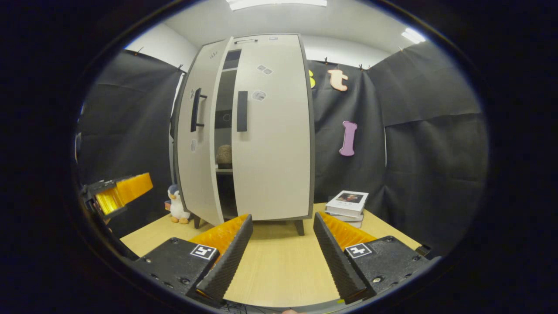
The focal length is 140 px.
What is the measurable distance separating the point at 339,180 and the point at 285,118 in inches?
31.68

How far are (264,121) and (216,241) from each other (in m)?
0.390

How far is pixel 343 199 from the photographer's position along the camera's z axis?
2.162 feet

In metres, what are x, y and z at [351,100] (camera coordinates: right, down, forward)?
(0.583, -0.558, 0.937)

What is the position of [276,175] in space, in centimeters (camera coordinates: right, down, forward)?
(-1.1, 5.6, 43.8)

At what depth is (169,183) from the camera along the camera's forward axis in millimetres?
716

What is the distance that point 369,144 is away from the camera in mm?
953

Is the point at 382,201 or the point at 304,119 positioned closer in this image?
the point at 304,119

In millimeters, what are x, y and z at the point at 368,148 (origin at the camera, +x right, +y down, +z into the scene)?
(714, -106, 958)

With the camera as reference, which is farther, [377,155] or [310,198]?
[377,155]

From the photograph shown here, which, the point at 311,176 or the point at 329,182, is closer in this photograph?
the point at 311,176

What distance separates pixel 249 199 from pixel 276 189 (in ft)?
0.315

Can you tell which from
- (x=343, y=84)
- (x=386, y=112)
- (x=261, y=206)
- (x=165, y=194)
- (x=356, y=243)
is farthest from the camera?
(x=343, y=84)

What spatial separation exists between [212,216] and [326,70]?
139.1cm

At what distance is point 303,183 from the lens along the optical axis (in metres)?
0.466

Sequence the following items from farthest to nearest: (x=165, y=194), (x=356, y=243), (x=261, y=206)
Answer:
(x=165, y=194) → (x=261, y=206) → (x=356, y=243)

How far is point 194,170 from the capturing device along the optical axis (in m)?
0.359

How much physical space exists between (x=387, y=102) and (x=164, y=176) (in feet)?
5.800

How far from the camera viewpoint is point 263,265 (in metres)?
0.329

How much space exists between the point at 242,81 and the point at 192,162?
0.338 meters

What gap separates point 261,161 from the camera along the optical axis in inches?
16.61

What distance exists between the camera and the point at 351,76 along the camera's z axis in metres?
0.918

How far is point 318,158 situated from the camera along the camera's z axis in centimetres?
100.1
